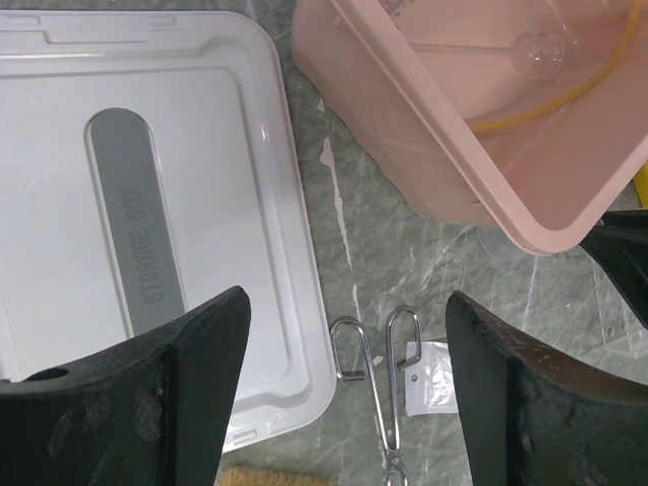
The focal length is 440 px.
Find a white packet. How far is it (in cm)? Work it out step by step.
Position in the image: (429, 387)
Edges: (427, 342), (431, 413)
Apparent span = sqrt((431 - 427)^2 + (413 - 342)^2) = 71 px
Physical span ≈ 5.9 cm
Depth = focal length * physical span / apparent span = 440 * 5.9 / 71 = 36.6 cm
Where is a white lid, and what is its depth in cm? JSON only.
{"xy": [128, 212], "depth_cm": 26.7}
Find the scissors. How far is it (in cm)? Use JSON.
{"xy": [391, 437], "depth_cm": 35.1}
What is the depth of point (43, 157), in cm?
25.1
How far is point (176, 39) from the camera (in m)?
0.278
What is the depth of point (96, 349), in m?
0.261
